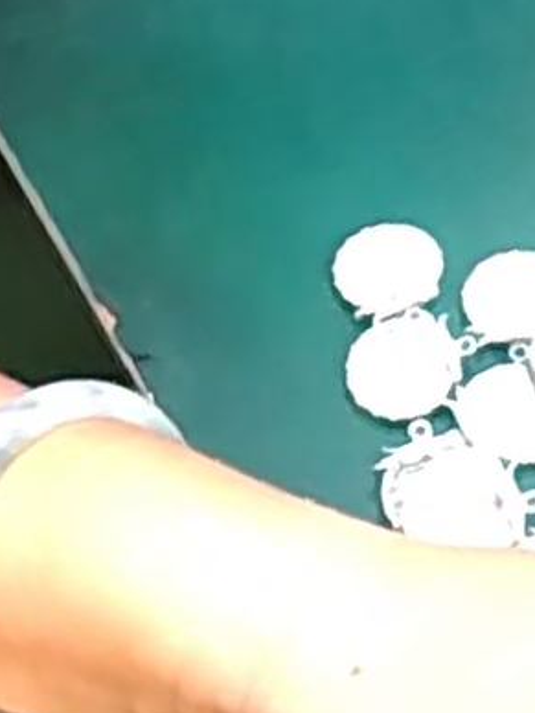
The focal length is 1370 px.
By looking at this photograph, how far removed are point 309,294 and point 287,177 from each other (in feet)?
0.140

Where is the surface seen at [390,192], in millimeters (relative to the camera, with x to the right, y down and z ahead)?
(34, -44, 379)

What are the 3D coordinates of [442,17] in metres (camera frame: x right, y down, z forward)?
(0.051, -0.097, 0.411)

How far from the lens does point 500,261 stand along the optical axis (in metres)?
0.358

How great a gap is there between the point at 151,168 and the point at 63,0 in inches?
3.04

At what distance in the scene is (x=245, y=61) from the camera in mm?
416

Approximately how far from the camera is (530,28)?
40.8 cm

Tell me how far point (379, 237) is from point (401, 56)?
0.220 feet

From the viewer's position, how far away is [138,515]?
0.220 metres

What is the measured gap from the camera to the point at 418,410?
33.5 centimetres

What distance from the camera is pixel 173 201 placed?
38.6 cm

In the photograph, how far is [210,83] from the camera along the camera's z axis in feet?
1.347

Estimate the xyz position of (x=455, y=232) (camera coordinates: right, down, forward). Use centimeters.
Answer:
(5.0, -3.3, 36.8)

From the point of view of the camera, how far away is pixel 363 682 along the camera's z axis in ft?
0.622

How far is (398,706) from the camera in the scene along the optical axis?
18.7 centimetres

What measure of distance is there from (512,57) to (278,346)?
0.388ft

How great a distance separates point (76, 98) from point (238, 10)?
5.7 centimetres

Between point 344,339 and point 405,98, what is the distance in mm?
84
